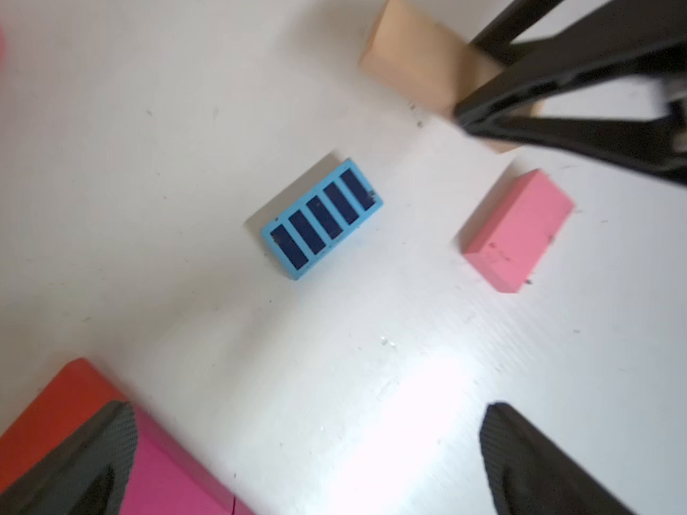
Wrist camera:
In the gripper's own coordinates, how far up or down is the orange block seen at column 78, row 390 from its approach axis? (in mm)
Down by 33 mm.
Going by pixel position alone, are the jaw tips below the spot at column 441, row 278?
Yes.
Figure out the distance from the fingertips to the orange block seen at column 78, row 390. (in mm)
Approx. 104 mm.
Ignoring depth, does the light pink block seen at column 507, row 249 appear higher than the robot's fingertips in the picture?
Yes.
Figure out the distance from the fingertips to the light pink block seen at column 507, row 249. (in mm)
Approx. 136 mm.
